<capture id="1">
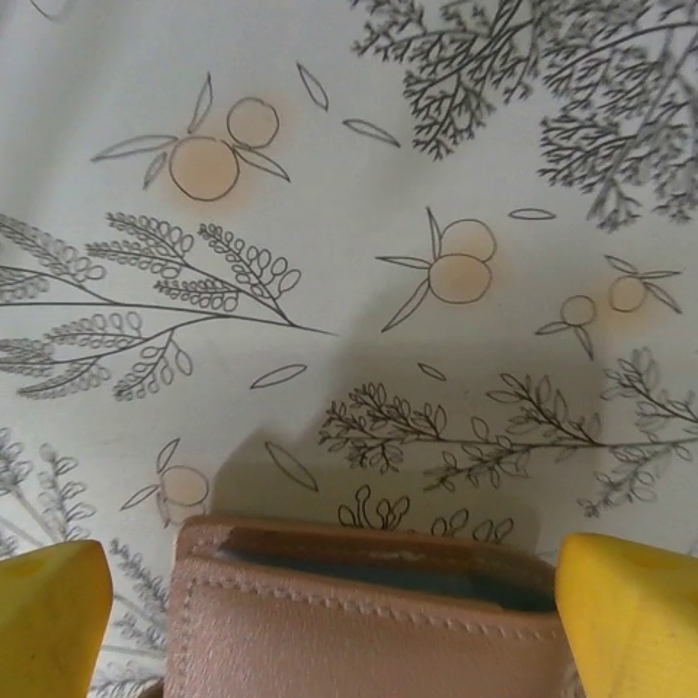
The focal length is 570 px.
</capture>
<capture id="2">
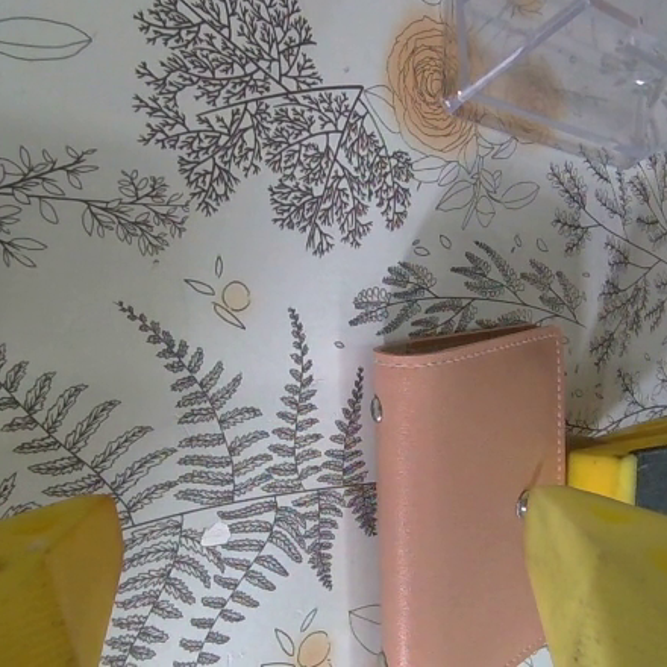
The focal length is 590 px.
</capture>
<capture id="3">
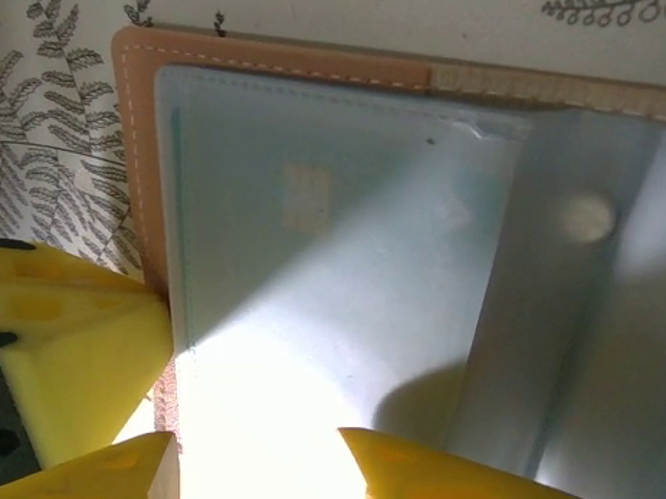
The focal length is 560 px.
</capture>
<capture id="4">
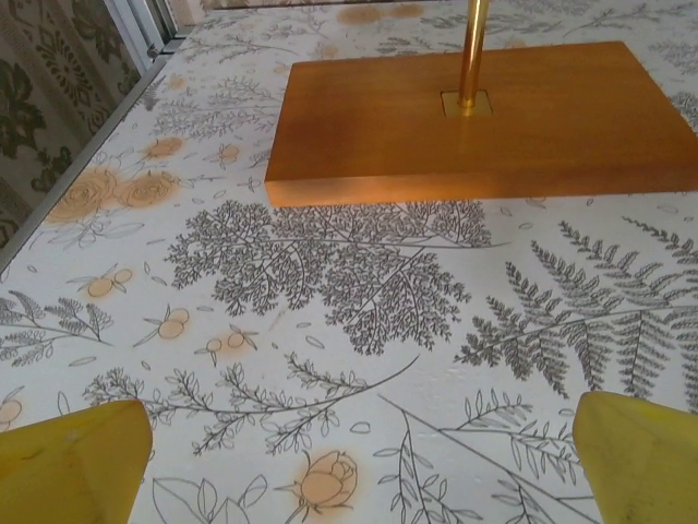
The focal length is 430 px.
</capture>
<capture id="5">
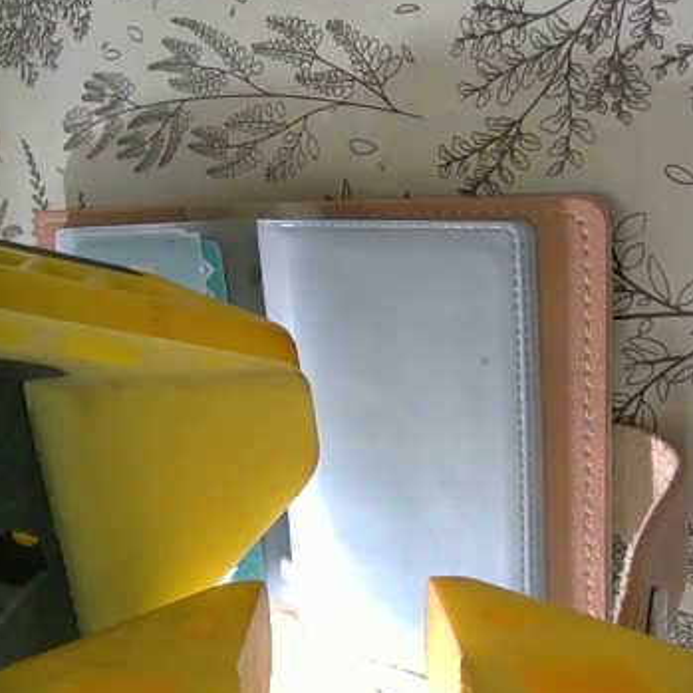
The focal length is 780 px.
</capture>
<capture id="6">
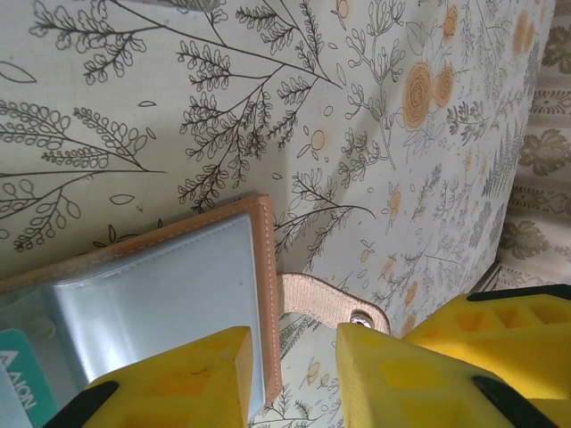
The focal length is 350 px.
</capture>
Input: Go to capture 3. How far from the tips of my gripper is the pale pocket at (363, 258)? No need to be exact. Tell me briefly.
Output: That's about 4 cm.
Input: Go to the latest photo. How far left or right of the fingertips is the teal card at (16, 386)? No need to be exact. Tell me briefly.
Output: Best guess: 6 cm left.
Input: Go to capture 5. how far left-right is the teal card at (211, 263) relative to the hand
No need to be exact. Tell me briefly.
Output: Something like 3 cm left.
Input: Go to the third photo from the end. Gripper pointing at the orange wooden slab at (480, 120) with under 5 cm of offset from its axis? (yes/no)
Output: No.
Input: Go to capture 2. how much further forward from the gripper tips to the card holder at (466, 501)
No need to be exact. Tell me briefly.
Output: It's 6 cm.
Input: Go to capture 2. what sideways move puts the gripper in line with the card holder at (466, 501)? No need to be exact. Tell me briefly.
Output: Probably 4 cm right.
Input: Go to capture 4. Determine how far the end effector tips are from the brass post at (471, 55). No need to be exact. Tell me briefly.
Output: 19 cm in a straight line.
